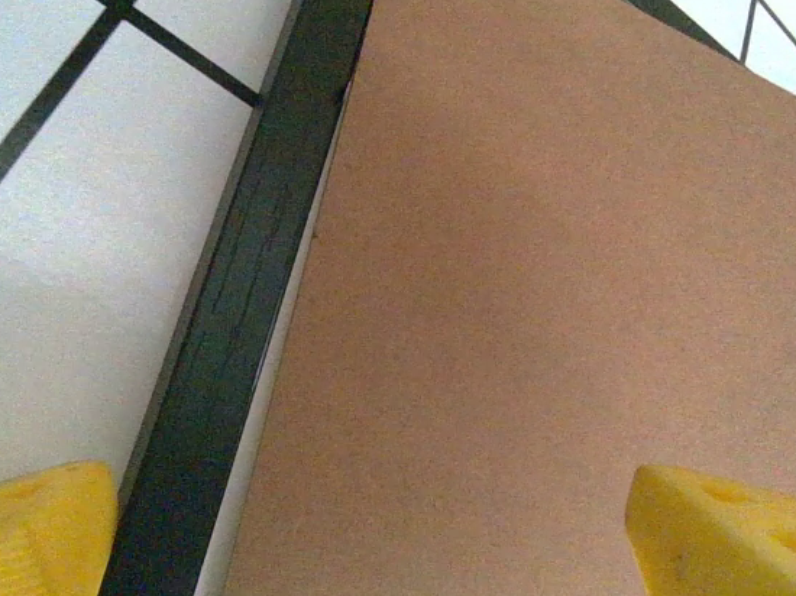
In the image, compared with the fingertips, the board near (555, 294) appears higher.
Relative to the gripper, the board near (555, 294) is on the right.
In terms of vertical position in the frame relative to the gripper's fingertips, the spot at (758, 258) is further up.
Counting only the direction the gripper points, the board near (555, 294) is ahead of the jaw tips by 3.2 inches.
